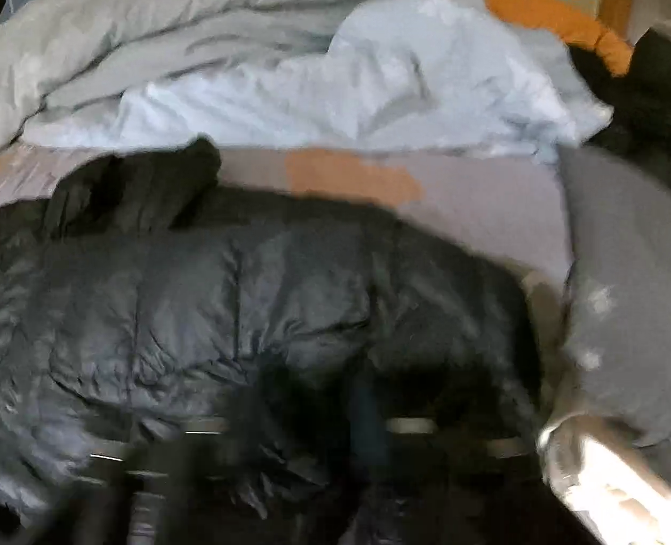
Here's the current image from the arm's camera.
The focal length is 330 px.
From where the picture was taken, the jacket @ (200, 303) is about 14 centimeters away.
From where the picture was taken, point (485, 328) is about 14 centimeters away.
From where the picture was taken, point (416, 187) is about 30 centimeters away.
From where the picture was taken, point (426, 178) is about 31 centimeters away.
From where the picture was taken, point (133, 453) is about 7 centimeters away.
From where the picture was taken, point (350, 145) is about 32 centimeters away.
